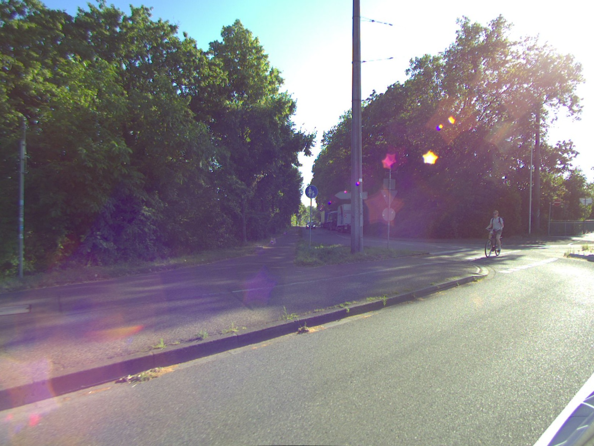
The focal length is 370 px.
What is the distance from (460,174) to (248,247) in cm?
2234

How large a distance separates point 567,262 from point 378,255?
251 inches

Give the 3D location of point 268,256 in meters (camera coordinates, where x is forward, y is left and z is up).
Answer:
(14.24, 1.12, -1.23)

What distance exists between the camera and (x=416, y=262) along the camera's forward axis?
11.9 m

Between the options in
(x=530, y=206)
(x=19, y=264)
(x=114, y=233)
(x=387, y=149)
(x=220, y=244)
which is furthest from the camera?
(x=387, y=149)

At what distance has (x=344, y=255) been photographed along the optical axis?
1356 cm

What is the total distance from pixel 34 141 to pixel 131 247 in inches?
153

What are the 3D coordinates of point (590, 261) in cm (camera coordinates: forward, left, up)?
(1304, -1036, -131)

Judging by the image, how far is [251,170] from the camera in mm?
20826

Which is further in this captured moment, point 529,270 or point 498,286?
point 529,270

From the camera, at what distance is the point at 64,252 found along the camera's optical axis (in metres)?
10.1

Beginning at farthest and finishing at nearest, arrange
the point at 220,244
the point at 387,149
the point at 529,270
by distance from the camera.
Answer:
the point at 387,149 > the point at 220,244 > the point at 529,270

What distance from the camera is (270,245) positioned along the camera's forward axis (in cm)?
1938

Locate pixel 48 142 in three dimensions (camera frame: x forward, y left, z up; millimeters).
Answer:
(8925, 6043, 1890)

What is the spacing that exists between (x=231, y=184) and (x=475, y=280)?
9.77 m

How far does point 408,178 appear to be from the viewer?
36634 mm

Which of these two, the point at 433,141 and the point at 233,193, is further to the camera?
the point at 433,141

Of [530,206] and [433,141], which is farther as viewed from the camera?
[530,206]

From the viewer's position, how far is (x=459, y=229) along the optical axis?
30867 mm

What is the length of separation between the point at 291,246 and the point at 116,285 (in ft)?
40.4

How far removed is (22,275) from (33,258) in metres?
1.09

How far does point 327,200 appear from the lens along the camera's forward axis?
53128 mm

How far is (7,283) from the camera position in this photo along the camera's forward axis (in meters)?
7.09
